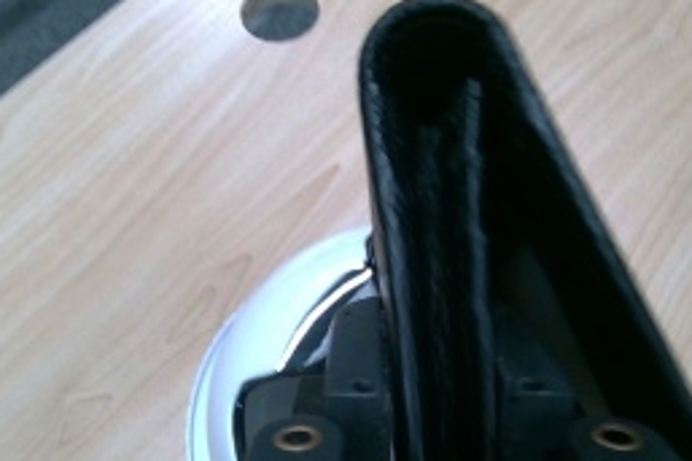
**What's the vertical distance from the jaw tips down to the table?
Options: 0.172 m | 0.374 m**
0.172 m

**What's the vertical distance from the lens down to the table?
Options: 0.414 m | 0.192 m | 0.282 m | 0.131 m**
0.282 m

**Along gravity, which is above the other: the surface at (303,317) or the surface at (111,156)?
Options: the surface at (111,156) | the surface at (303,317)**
the surface at (303,317)

